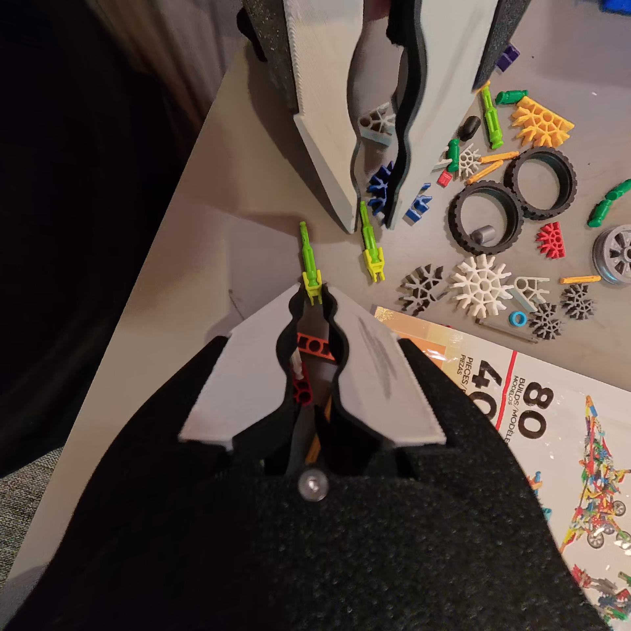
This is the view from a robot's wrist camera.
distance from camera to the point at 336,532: 1.8 in
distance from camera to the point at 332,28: 3.4 in
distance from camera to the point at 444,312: 6.4 in
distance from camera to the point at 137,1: 9.0 in
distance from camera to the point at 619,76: 7.0 in
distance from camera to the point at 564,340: 6.6 in
